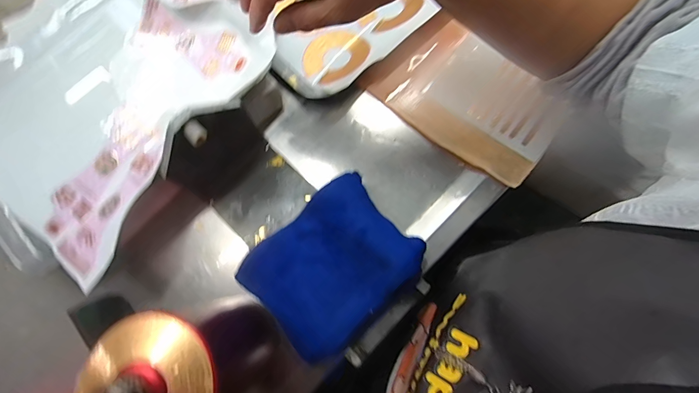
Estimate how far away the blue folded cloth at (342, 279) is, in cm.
33.8
